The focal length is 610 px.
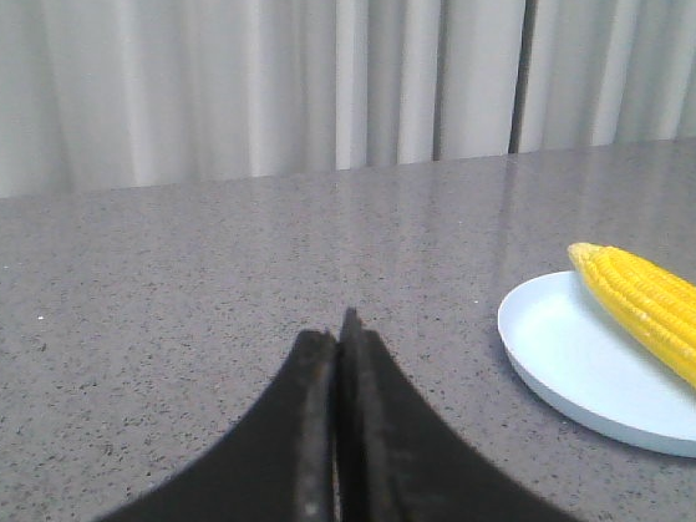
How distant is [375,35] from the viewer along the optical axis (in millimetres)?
725

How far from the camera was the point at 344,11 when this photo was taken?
0.69 metres

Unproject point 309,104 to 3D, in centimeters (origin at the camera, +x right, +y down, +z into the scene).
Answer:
(-4.8, -19.4, 74.6)

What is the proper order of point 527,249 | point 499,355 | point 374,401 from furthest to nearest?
1. point 527,249
2. point 499,355
3. point 374,401

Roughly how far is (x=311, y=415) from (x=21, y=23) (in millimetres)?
678

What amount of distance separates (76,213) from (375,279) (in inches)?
13.31

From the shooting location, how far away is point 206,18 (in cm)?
66.6

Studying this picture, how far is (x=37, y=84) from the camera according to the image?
0.65 meters

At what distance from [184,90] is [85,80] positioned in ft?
0.34

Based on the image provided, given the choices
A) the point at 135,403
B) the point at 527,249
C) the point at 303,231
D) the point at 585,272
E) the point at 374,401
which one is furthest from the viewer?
the point at 303,231

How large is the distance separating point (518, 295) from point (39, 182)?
1.774ft

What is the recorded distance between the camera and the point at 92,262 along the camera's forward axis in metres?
0.53

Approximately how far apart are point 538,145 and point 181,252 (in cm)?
53.1

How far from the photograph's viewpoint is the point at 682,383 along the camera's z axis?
1.234 feet

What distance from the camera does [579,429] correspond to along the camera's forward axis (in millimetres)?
344

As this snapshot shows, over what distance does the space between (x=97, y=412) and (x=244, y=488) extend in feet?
1.06

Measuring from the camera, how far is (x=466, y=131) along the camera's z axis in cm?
80.8

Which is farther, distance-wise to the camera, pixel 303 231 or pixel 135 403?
pixel 303 231

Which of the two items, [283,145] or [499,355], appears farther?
[283,145]

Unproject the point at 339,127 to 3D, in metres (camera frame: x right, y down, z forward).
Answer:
(-0.011, -0.166, 0.754)

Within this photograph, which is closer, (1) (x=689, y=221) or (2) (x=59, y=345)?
(2) (x=59, y=345)

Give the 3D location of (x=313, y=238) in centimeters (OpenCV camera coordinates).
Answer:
(-3.3, -2.1, 57.6)

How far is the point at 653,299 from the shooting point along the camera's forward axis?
39.0 cm
